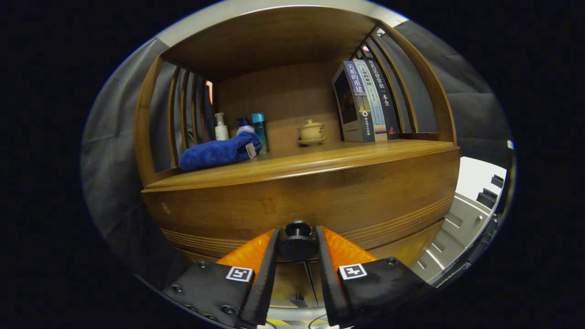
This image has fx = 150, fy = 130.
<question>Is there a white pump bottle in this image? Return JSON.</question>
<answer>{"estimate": true}</answer>
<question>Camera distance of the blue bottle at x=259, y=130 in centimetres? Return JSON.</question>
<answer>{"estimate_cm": 48.6}</answer>
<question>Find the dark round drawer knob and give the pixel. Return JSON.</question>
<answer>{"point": [297, 241]}</answer>
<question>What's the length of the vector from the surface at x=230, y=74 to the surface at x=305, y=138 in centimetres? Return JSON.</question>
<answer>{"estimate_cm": 46.1}</answer>
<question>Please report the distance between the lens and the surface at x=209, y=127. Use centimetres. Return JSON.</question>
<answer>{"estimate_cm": 44.7}</answer>
